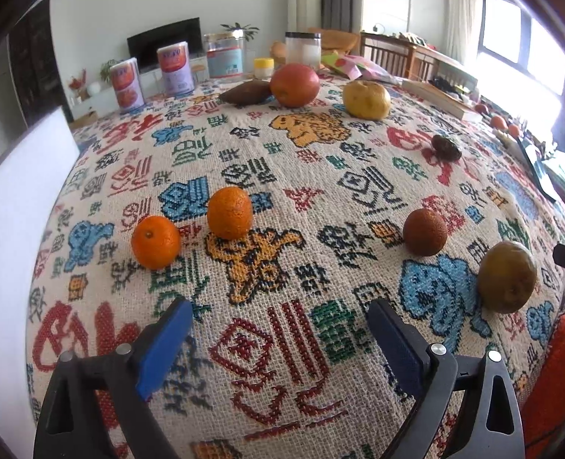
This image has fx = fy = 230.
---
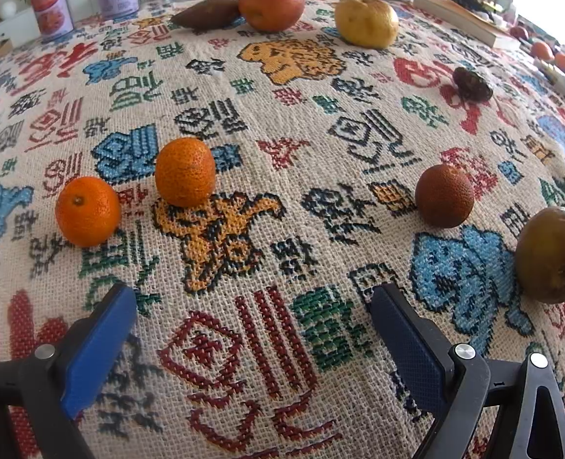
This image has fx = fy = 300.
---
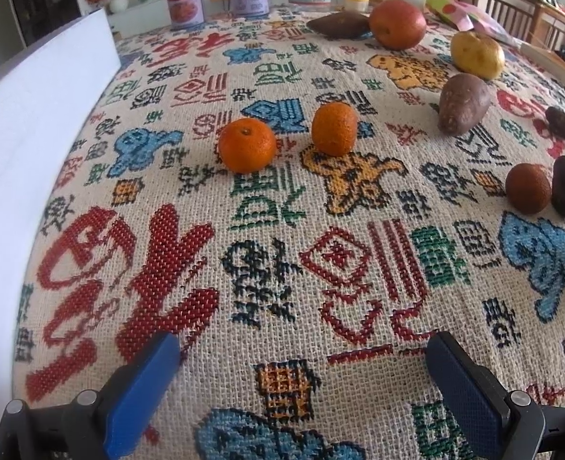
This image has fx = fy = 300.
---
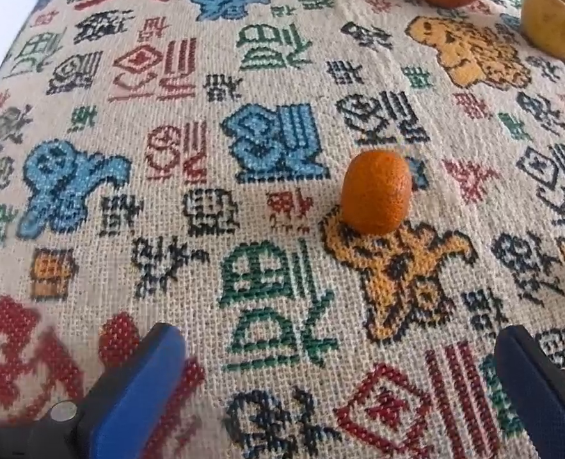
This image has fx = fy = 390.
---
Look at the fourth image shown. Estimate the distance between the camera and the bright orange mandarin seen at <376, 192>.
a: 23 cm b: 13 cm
b
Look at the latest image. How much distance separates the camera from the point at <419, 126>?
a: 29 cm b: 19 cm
b
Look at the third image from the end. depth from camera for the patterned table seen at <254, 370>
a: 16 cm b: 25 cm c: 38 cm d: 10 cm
d
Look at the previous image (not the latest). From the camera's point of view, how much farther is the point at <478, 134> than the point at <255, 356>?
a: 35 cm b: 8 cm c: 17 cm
b
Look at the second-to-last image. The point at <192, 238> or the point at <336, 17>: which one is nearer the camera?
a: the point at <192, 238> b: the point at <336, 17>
a
